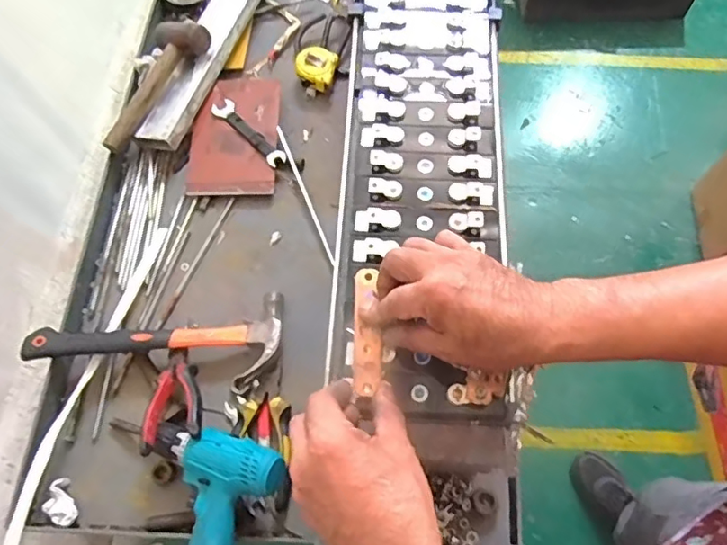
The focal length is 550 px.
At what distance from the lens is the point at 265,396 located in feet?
2.395

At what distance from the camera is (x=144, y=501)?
27.89 inches

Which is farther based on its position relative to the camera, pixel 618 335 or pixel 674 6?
pixel 674 6

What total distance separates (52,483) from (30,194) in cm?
82.7

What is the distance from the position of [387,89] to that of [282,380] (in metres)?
0.397

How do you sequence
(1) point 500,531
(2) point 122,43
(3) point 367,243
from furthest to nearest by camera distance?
1. (2) point 122,43
2. (1) point 500,531
3. (3) point 367,243

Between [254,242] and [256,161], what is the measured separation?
13.1cm

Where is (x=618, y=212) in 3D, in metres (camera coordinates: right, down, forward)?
(0.770, -0.181, 1.619)

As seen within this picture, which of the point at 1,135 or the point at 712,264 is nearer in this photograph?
the point at 712,264

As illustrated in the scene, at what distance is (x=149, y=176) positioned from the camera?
0.865 m

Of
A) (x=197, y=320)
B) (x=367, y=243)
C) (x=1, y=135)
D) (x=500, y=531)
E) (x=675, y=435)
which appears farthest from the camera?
(x=675, y=435)

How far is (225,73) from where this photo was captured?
3.059ft

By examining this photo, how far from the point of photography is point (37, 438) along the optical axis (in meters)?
0.737

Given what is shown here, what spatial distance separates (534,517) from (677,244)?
0.885 metres

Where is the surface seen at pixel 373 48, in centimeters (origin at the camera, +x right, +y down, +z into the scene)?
(1.2, -24.0, 59.0)

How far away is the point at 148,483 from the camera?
2.347 ft

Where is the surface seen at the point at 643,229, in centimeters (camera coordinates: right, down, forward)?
(83.0, -12.6, 158.4)

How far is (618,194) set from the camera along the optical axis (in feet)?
5.436

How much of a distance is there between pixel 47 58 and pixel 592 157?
1.525m

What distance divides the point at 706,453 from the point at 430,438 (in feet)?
3.957

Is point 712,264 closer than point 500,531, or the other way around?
point 712,264

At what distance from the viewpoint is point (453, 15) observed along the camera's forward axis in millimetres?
598

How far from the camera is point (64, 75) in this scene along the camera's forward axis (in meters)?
1.418
